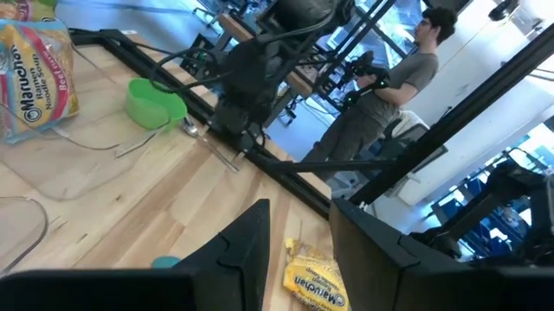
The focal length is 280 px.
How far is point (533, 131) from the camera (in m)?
3.715
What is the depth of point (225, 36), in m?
1.825
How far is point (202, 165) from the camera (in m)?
0.570
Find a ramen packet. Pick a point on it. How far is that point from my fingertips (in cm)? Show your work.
Where the fingertips would meet: pixel (304, 207), depth ≈ 11.0 cm
Ramen packet: pixel (39, 96), depth ≈ 35.5 cm
Forward = object depth − fingertip depth = 35.5 − 11.0 = 24.5 cm
Right of the fingertips ≈ -31.7 cm
Down from the fingertips ≈ -9.9 cm
Total distance = √(forward² + right² + down²) = √(24.5² + (-31.7)² + (-9.9)²) = 41.3 cm
